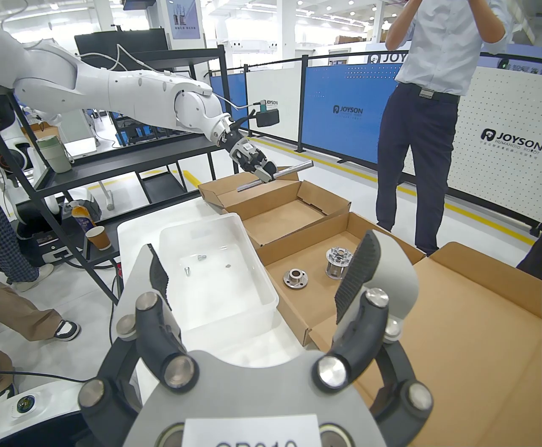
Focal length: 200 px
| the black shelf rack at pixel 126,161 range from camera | 0.813 m |
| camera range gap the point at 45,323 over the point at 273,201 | 0.167 m |
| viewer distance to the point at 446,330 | 0.304 m |
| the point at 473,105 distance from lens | 1.340 m |
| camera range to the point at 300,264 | 0.511 m |
